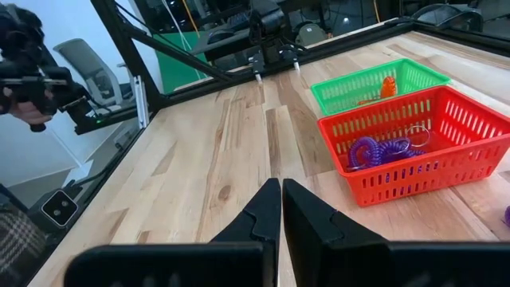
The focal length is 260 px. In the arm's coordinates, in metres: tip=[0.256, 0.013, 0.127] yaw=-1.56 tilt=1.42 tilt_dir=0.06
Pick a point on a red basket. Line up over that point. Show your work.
Red basket: at (466, 147)
Spot straight below the gripper: below the picture
Error right in the picture ≈ 0.148 m
Error up in the picture ≈ 0.104 m
Picture right, in the arm's axes = (cos(yaw), sin(yaw)) = (cos(-1.56), sin(-1.56)) = (0.011, -1.000)
Picture up, in the arm's axes = (-sin(yaw), cos(yaw)) = (1.000, 0.011)
Move = error right × picture right + error up × picture up = 0.148 × (0.011, -1.000) + 0.104 × (1.000, 0.011) = (0.106, -0.147) m
Goal = tip + move = (0.256, 0.013) + (0.106, -0.147) = (0.362, -0.134) m
Distance to move = √(0.106² + (-0.147)²) = 0.181 m
Lined up before the move (within 0.02 m)? 0.181 ≥ 0.02, so no
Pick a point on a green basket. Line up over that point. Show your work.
Green basket: at (339, 92)
Spot straight below the gripper: below the picture
Error right in the picture ≈ 0.092 m
Error up in the picture ≈ 0.304 m
Picture right, in the arm's axes = (cos(yaw), sin(yaw)) = (cos(-1.56), sin(-1.56)) = (0.011, -1.000)
Picture up, in the arm's axes = (-sin(yaw), cos(yaw)) = (1.000, 0.011)
Move = error right × picture right + error up × picture up = 0.092 × (0.011, -1.000) + 0.304 × (1.000, 0.011) = (0.305, -0.089) m
Goal = tip + move = (0.256, 0.013) + (0.305, -0.089) = (0.561, -0.076) m
Distance to move = √(0.305² + (-0.089)²) = 0.318 m
Lined up before the move (within 0.02 m)? 0.318 ≥ 0.02, so no
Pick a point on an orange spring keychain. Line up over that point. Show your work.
Orange spring keychain: at (388, 90)
Spot straight below the gripper: below the picture
Error right in the picture ≈ 0.142 m
Error up in the picture ≈ 0.240 m
Picture right, in the arm's axes = (cos(yaw), sin(yaw)) = (cos(-1.56), sin(-1.56)) = (0.011, -1.000)
Picture up, in the arm's axes = (-sin(yaw), cos(yaw)) = (1.000, 0.011)
Move = error right × picture right + error up × picture up = 0.142 × (0.011, -1.000) + 0.240 × (1.000, 0.011) = (0.242, -0.139) m
Goal = tip + move = (0.256, 0.013) + (0.242, -0.139) = (0.498, -0.126) m
Distance to move = √(0.242² + (-0.139)²) = 0.279 m
Lined up before the move (within 0.02 m)? 0.279 ≥ 0.02, so no
